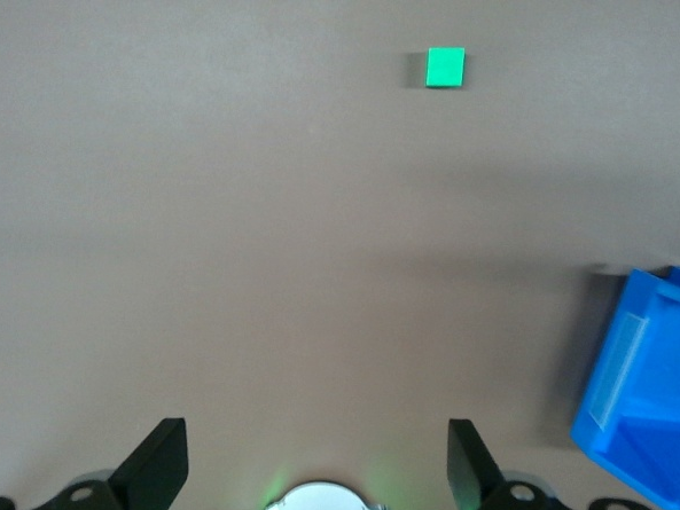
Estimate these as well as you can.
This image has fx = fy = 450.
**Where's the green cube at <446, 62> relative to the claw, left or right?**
right

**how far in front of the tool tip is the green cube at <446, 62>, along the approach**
approx. 310 millimetres

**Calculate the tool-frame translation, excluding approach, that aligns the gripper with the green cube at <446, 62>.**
112 millimetres right, then 258 millimetres up

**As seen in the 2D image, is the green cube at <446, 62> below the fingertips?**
no

